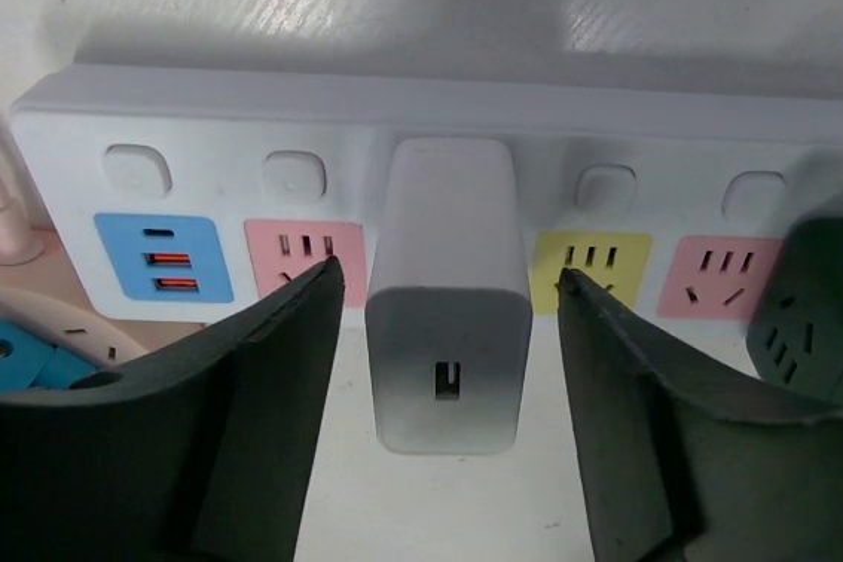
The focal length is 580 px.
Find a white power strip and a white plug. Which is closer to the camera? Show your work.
White power strip: at (262, 153), depth ≈ 14.8 cm
White plug: at (448, 302), depth ≈ 10.6 cm
Compare the depths: 10.6 < 14.8
Closer: white plug
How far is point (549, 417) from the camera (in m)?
0.264
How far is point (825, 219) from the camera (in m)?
0.164
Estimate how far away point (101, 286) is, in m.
0.172
